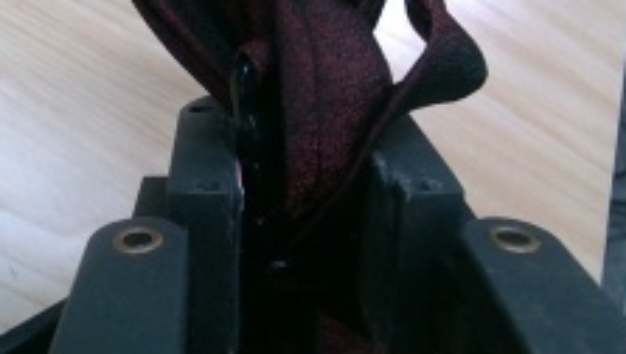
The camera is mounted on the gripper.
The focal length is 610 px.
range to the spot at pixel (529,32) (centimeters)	34
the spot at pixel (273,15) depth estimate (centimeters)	9
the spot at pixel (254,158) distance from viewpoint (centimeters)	9
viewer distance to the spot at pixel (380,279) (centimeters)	9
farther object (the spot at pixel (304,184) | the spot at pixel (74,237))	spot at pixel (74,237)
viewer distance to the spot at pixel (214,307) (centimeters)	8
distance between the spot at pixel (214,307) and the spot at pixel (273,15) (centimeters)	4
